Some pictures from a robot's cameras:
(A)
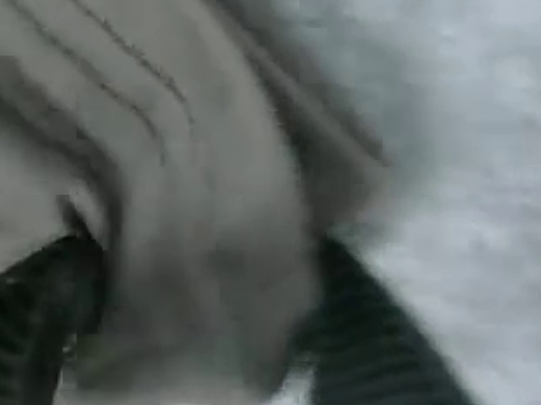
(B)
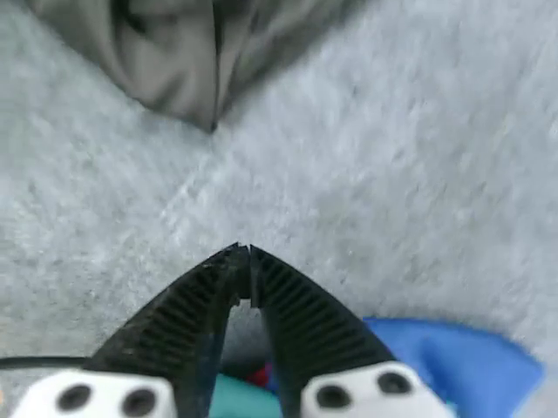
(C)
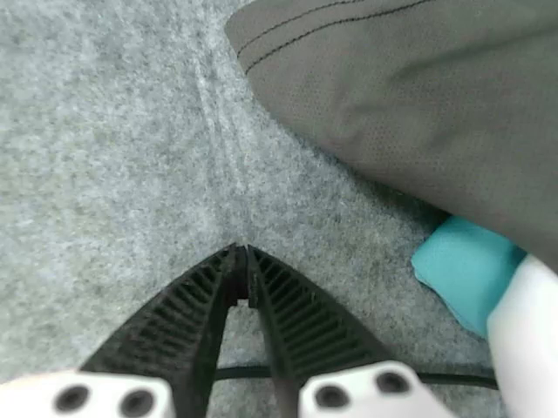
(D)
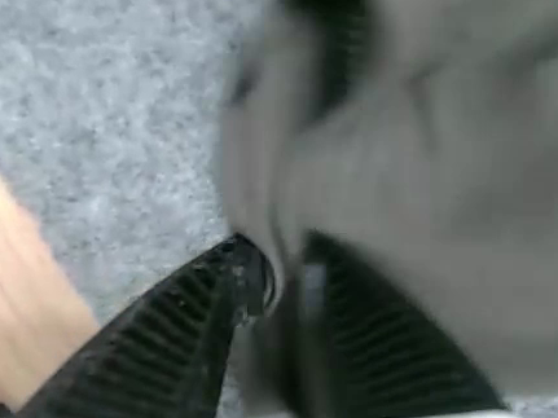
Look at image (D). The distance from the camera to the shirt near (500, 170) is 11.8 cm.
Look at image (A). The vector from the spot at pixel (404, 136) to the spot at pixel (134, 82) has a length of 3.8 cm.
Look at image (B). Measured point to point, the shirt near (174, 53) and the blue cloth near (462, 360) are 18.2 cm apart.
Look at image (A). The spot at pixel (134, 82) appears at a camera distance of 10.9 cm.
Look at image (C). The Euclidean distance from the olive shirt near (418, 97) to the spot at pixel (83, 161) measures 12.8 cm.
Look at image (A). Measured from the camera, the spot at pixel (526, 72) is 10.7 cm away.
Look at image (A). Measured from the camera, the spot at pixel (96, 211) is 12.1 cm away.
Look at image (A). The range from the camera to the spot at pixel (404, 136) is 11.2 cm.
